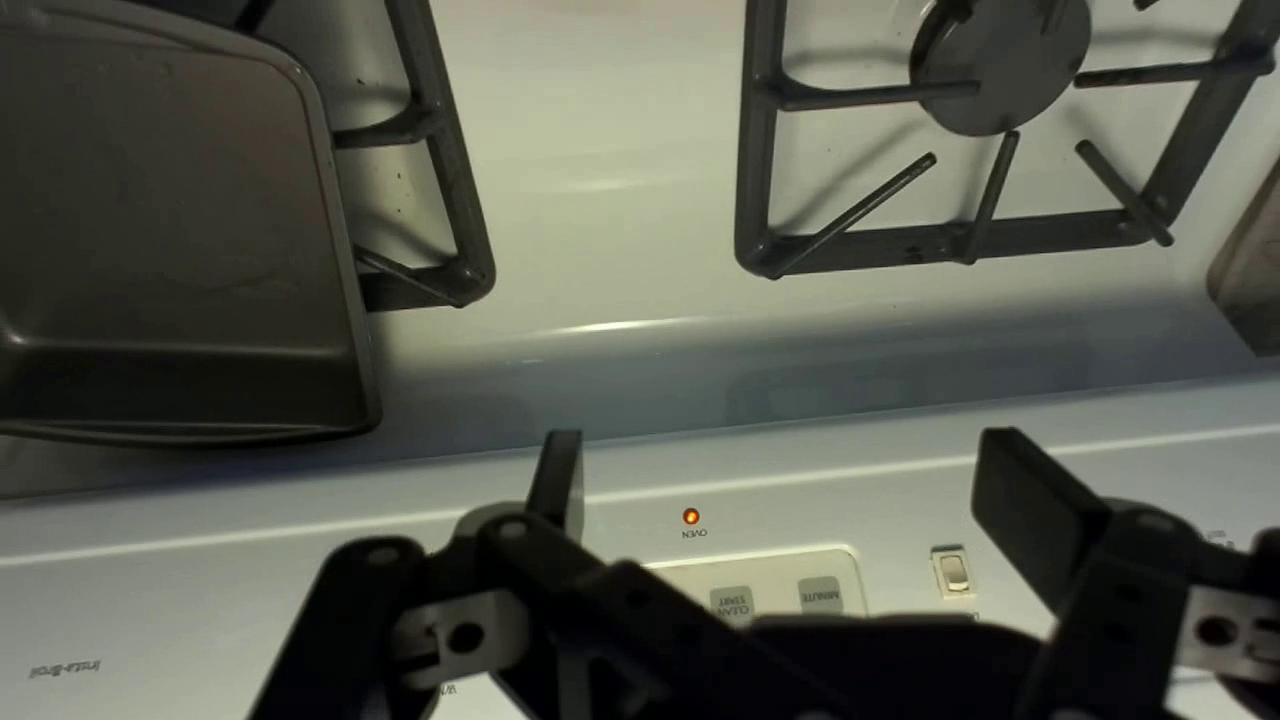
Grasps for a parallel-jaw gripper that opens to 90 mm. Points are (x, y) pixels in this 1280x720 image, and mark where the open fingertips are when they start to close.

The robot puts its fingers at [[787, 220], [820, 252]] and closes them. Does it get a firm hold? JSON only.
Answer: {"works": true}

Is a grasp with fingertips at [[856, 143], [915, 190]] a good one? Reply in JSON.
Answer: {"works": true}

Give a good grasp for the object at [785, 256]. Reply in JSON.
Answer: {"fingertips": [[798, 189], [871, 231]]}

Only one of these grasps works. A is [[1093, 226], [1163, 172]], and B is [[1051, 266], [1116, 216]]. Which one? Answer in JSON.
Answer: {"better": "A", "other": "misses"}

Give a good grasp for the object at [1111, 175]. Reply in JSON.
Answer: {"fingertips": [[1087, 203], [1138, 163]]}

